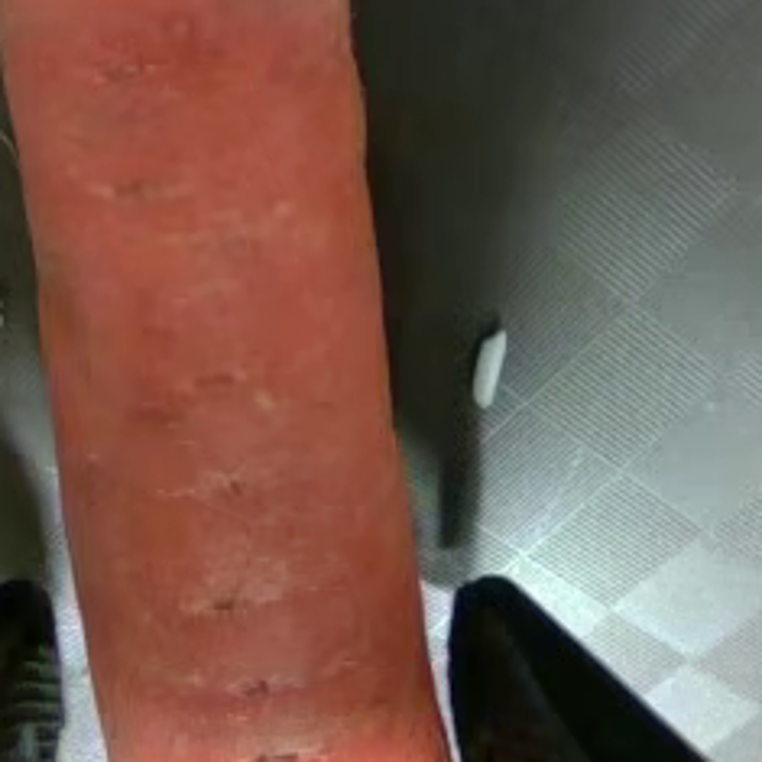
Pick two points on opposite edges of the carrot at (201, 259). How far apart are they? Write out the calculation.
Physical span ≈ 2.2 cm
Edge pixels: (38, 282), (375, 236)
Apparent span = √((375 − 38)² + (282 − 236)²) = 340 px
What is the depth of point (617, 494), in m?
0.096
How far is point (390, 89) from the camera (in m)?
0.077
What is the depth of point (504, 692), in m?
0.076
